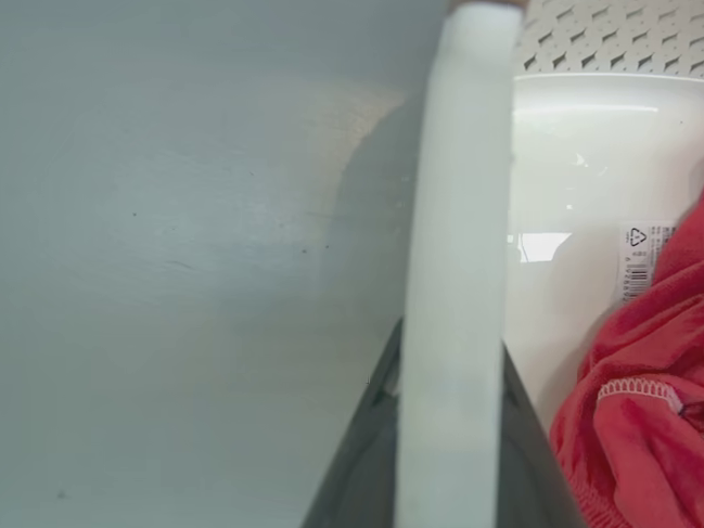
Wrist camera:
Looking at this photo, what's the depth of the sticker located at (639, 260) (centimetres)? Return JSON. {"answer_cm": 19.2}
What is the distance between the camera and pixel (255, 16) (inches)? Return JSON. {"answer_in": 8.4}
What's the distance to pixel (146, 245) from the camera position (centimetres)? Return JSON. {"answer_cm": 21.1}
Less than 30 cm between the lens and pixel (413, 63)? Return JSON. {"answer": true}
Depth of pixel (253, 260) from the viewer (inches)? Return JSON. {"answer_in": 8.4}
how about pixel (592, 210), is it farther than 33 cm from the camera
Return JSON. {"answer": false}
